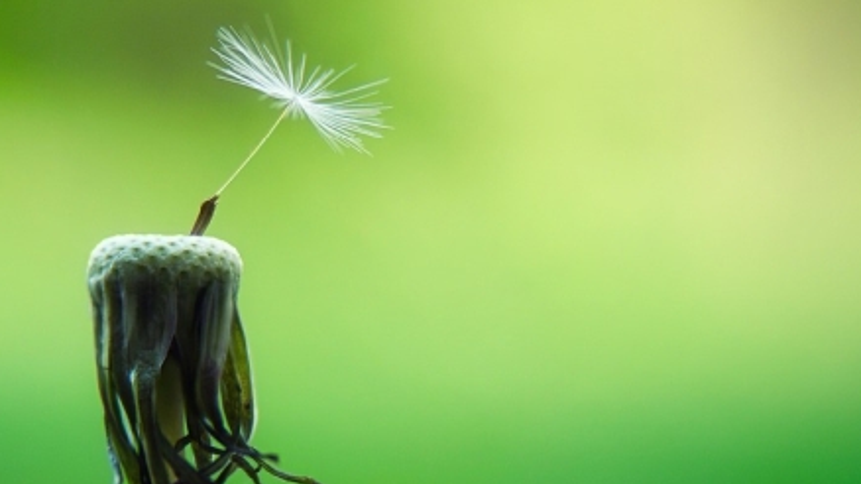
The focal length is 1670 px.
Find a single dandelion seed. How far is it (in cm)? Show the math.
Position in the image: (297, 91)
Opposite edges: (213, 50), (382, 134)
Apparent span = sqrt((382 - 213)**2 + (134 - 50)**2) = 189 px
True span ~ 1.0 cm
Distance from the camera = focal length * true span / apparent span = 1670 * 1.0 / 189 = 8.8 cm
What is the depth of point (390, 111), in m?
0.09
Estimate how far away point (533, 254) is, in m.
0.10
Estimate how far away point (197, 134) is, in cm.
9.2
